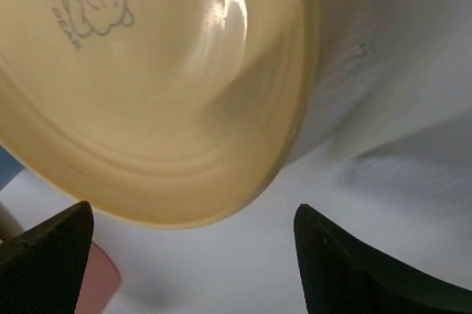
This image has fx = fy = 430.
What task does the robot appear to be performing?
Handling tableware
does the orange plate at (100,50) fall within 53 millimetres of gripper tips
no
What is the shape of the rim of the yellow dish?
The rim of the yellow dish is curved and rounded.
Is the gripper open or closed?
The gripper is open.
